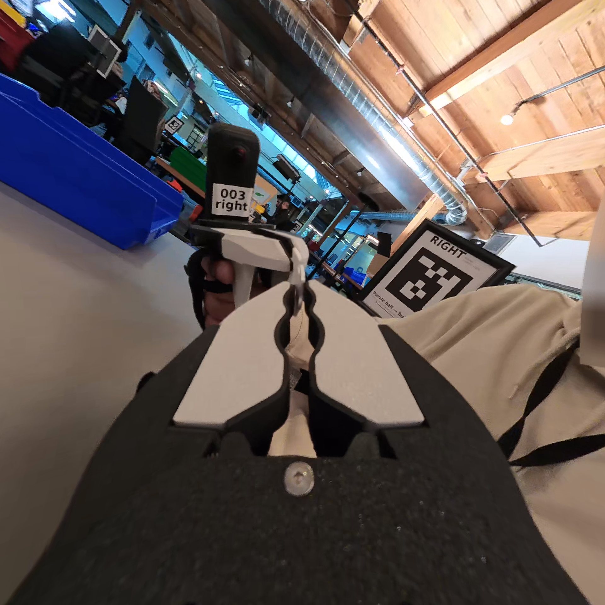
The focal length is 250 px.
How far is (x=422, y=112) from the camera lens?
3.267 meters

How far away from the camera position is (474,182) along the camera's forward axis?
12.182 ft

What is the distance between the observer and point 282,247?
0.154 meters

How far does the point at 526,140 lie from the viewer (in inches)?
121.01

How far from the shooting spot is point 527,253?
3.797 m

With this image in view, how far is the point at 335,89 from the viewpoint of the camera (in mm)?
3598

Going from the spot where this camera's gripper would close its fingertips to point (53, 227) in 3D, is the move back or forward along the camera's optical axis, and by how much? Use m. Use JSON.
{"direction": "forward", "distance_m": 0.193}

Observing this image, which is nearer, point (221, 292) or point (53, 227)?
point (221, 292)

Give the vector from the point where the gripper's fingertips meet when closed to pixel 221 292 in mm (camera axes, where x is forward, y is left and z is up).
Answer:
(80, 70, -1)

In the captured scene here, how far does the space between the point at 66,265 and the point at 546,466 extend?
0.553 metres

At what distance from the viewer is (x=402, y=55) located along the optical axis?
10.554 feet

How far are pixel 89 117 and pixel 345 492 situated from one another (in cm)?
398.3

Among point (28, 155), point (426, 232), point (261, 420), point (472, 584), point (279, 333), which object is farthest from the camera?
point (426, 232)

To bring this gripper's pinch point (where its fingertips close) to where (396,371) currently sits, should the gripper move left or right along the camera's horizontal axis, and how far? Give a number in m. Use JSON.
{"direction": "right", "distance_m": 0.029}

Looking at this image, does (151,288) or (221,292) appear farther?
(151,288)

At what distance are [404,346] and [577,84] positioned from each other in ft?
12.602

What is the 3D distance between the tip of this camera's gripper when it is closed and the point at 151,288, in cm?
31.6

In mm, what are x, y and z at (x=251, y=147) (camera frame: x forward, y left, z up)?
(228, 46, 139)

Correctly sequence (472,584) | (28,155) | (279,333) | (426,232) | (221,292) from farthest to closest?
(426,232) > (28,155) > (221,292) > (279,333) > (472,584)

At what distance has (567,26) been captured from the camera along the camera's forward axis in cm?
173.2

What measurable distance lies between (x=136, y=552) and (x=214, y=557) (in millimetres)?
12

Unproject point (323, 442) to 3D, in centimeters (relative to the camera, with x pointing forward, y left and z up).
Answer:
(26.2, -2.2, -14.5)

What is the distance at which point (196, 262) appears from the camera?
8.62 inches

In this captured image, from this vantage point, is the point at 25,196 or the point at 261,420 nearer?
the point at 261,420

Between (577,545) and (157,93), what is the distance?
487.4cm

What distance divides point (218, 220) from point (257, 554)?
26.0cm

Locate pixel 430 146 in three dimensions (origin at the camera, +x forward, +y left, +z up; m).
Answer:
(3.931, -1.984, 2.423)
